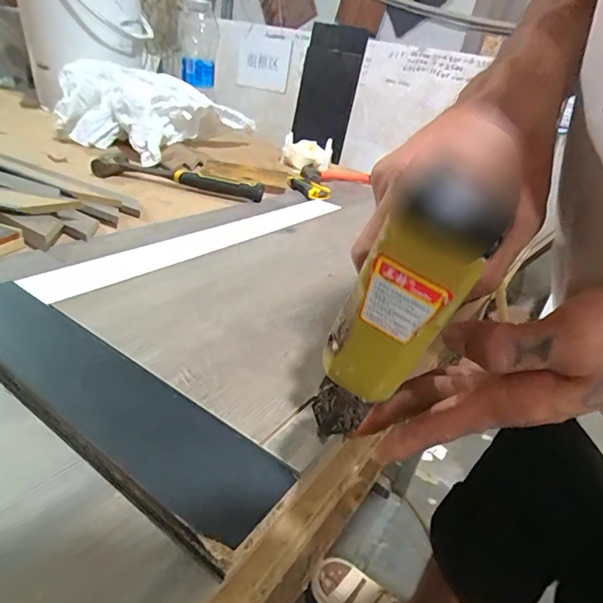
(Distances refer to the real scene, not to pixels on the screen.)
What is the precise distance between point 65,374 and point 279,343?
0.144 metres

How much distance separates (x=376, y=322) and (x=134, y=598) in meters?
0.150

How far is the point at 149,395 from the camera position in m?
0.262

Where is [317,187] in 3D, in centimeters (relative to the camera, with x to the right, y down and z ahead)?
(2.8, -20.1, 75.8)

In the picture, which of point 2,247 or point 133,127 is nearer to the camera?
point 2,247

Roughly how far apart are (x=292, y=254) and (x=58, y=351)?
26.4 centimetres

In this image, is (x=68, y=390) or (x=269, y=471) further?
(x=68, y=390)

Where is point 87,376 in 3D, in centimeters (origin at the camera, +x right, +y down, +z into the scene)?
(-13.5, 4.7, 27.1)

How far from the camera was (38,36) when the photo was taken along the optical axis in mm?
1248

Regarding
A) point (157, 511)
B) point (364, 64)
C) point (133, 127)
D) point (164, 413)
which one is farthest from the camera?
point (364, 64)

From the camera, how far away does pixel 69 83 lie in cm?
86.7

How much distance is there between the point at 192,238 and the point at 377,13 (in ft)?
8.437

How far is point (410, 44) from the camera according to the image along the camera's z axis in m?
2.225

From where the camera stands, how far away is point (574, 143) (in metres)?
0.225

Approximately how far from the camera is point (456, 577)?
58.3 centimetres

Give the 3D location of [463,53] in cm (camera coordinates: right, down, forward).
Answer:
(79.7, -122.0, 212.4)

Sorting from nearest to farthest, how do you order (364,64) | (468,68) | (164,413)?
(164,413) → (468,68) → (364,64)

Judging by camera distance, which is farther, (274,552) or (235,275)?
(235,275)

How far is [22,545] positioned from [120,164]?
670mm

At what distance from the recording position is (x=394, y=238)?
6.26 inches

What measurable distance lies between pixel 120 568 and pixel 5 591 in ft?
0.139

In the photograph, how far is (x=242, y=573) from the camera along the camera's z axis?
19.6cm

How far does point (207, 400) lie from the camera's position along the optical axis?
259 mm
